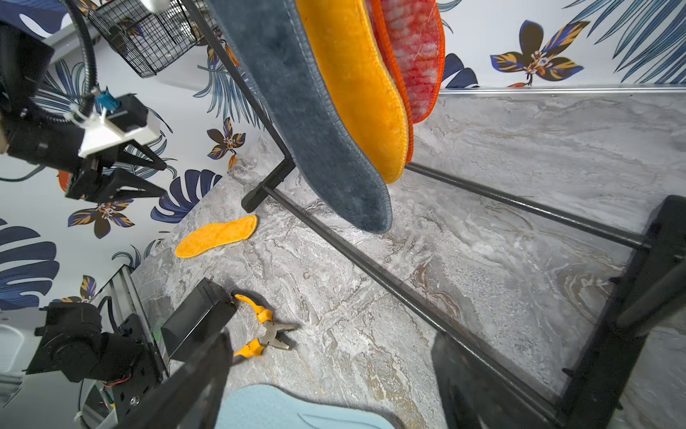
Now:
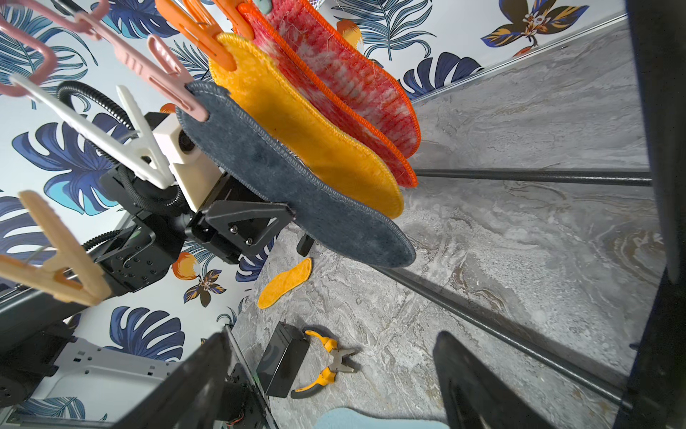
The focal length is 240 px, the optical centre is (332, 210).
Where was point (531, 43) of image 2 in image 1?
[526, 81]
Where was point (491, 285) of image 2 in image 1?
[451, 291]
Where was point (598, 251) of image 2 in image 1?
[551, 283]
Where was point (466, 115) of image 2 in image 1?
[456, 123]
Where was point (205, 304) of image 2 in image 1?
[100, 234]
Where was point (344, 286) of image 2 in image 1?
[292, 256]
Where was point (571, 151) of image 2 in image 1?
[545, 189]
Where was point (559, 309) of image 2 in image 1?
[509, 326]
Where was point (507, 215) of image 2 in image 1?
[478, 229]
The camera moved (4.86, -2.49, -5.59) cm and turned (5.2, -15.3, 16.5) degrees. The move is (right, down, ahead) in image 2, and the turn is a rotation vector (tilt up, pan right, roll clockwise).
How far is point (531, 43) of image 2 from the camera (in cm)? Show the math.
Same point in image 1: (526, 81)
Lens distortion: small, but non-square pixels can throw off triangulation
Estimated depth: about 43.4 cm
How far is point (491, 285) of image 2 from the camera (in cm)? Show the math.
Same point in image 1: (451, 291)
Lens distortion: small
Without the rotation = (451, 291) rotated by (-5.2, 15.3, -16.5) degrees = (580, 279)
Shift in x = 580 - 491 = 89 px
Pixels from centre = 580 - 332 = 248 px
Depth = (focal length * move right - pixels from centre * move ahead) / shift = (240 * 4.86 - 248 * (-5.59)) / 89 = (1166.4 - (-1386.32)) / 89 = 2552.72 / 89 = 28.7 cm
